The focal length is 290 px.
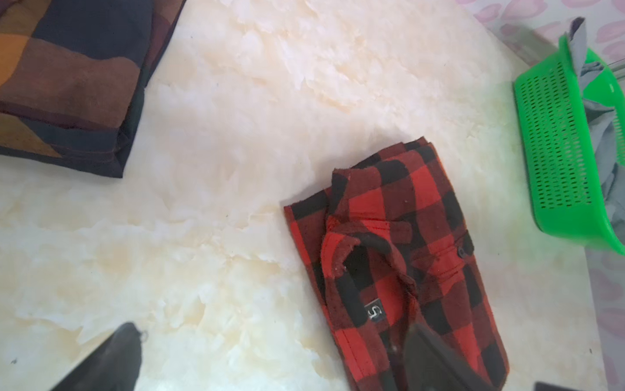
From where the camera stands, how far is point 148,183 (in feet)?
0.73

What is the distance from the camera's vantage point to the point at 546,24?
2.224ft

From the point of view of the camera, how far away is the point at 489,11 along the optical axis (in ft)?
2.15

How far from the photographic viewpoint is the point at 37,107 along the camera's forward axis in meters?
0.15

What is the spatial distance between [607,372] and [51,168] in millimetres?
900

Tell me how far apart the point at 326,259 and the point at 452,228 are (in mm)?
163

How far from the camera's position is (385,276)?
1.034 feet

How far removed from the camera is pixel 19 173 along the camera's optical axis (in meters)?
0.17

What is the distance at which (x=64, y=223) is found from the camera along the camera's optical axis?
7.30 inches

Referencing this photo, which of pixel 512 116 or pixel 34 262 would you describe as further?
pixel 512 116

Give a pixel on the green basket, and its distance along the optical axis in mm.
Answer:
(559, 140), 555 mm

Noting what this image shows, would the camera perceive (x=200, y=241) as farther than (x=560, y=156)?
No

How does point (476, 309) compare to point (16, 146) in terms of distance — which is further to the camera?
point (476, 309)

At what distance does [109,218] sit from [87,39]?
0.12m

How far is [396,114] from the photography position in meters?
0.42

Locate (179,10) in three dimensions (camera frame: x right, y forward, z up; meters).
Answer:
(-0.126, 0.249, 0.163)

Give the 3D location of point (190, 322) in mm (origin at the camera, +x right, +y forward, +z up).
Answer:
(-98, 226, -94)

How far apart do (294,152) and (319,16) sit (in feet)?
0.61
